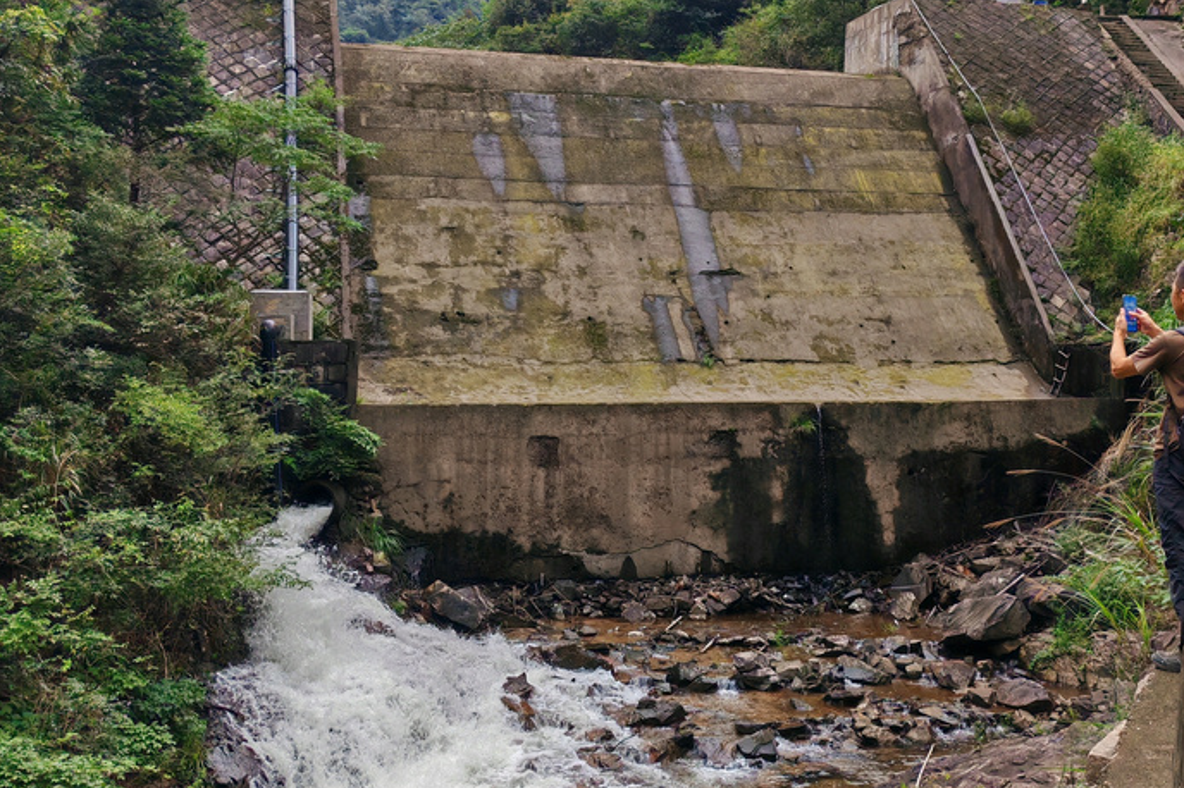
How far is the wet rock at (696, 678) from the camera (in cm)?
778.5
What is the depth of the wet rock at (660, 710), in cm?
696.1
